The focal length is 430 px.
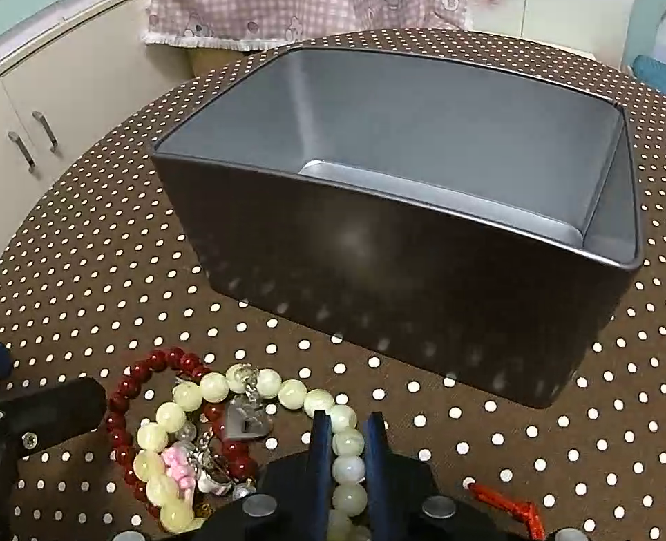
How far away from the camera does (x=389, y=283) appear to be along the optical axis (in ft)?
0.38

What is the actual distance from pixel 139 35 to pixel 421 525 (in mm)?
1125

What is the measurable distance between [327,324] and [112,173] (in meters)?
0.20

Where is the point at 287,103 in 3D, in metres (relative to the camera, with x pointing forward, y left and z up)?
(0.188, 0.021, 0.078)

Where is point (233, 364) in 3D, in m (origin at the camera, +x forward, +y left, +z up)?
(0.149, 0.036, -0.033)

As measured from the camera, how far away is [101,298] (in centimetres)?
18.1

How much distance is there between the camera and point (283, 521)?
0.07 m

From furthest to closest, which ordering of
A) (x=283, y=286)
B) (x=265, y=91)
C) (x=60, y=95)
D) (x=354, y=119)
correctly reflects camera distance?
(x=60, y=95) → (x=354, y=119) → (x=265, y=91) → (x=283, y=286)

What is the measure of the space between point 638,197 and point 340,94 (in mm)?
135

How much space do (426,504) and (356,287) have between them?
2.57 inches

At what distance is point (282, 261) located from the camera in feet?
0.43

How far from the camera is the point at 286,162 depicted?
0.667 ft

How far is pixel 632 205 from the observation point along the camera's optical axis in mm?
86

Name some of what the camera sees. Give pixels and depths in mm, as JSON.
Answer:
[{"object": "box", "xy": [414, 291], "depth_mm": 112}]

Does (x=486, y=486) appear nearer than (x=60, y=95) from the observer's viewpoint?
Yes

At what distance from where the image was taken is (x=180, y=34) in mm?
908

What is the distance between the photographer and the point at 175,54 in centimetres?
98.1

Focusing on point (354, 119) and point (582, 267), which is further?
point (354, 119)
